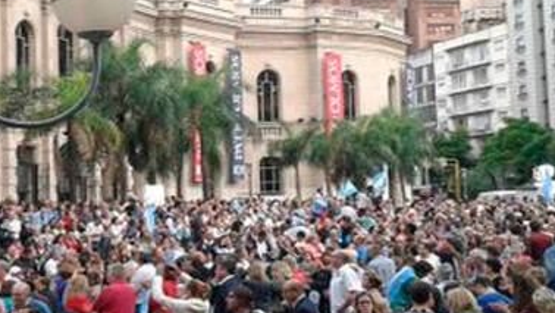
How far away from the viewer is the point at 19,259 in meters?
17.9

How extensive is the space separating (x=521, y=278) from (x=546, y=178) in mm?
27086

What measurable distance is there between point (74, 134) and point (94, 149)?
884 mm

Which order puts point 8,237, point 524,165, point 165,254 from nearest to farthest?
1. point 165,254
2. point 8,237
3. point 524,165

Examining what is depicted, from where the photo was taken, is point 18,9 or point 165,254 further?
point 18,9

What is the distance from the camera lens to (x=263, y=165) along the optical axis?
57856 mm

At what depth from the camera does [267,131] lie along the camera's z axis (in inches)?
2297

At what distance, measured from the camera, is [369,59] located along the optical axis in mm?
63069

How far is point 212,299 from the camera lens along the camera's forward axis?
13122mm

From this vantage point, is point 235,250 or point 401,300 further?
point 235,250

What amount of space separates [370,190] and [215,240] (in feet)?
89.6

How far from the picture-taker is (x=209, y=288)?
13054 mm

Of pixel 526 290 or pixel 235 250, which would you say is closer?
pixel 526 290

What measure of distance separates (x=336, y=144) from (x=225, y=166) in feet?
19.4

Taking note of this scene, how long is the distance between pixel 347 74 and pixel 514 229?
139 ft

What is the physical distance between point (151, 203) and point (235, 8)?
96.3 feet

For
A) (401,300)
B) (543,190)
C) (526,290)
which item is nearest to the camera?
(526,290)

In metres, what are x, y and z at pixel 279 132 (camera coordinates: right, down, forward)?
(0.11, -1.33, 58.52)

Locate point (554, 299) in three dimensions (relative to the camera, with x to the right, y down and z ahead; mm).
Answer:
(2236, 1157, 8435)

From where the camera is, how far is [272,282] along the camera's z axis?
40.6 feet

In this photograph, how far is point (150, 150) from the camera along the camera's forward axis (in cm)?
3841

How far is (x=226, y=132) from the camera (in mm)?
44265

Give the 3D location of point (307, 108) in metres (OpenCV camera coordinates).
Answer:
(1.74, -2.83, 60.28)
